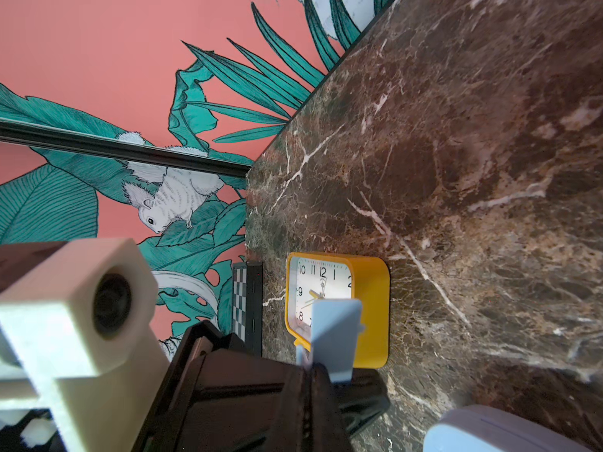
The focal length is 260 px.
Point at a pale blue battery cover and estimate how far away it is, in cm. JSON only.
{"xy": [334, 336], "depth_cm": 9.2}
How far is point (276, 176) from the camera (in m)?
0.514
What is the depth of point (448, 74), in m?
0.200
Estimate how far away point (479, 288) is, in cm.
17.2
